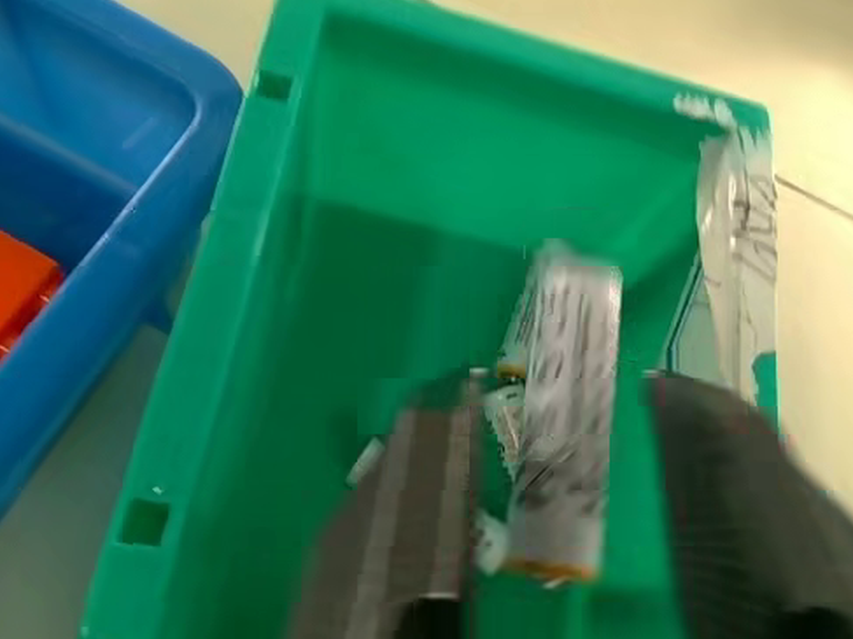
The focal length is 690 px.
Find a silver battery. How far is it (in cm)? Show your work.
Pixel: (557, 512)
Opposite edges: (552, 578), (577, 257)
Span in the image = √((577 - 552)² + (578 - 257)²) = 322 px
Actual span ≈ 7.3 cm
Distance = focal length × actual span / span in the image = 690 × 7.3 / 322 = 15.6 cm
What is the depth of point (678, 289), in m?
0.178
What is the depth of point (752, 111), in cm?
16.5
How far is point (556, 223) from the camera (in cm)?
20.4
